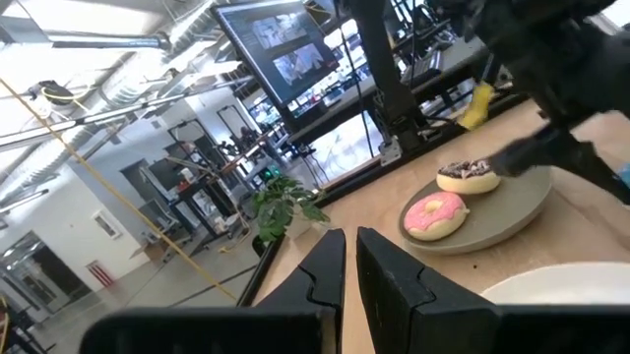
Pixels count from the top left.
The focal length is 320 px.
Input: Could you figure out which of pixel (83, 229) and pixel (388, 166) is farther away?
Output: Pixel (83, 229)
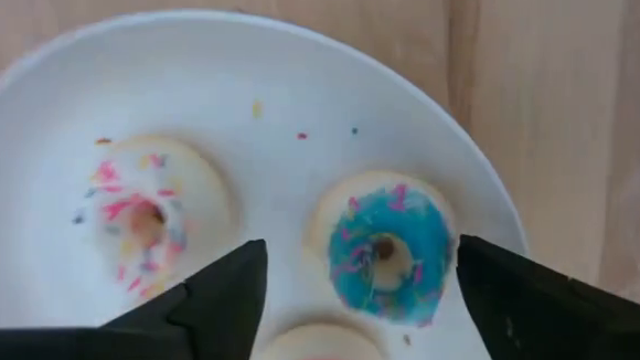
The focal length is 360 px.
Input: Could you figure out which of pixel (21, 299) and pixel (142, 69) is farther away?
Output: Pixel (21, 299)
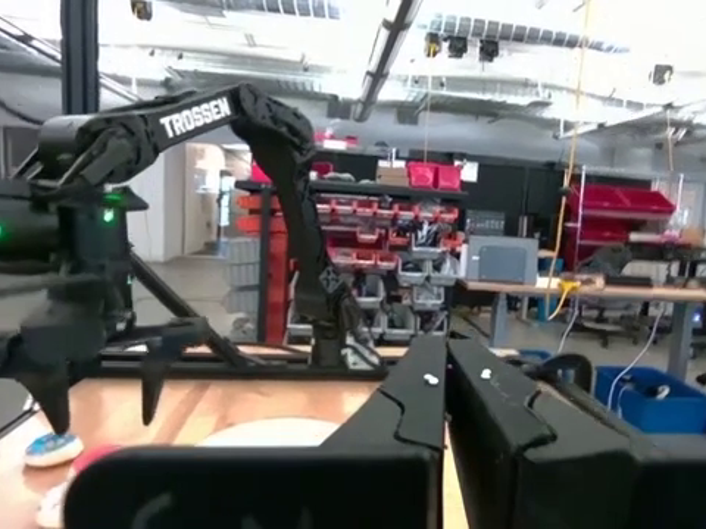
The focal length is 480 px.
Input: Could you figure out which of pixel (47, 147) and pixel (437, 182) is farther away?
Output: Pixel (437, 182)
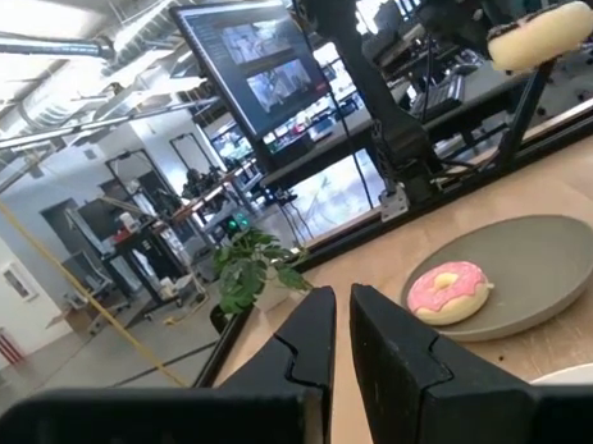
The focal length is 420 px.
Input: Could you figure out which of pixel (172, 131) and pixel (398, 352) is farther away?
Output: Pixel (172, 131)
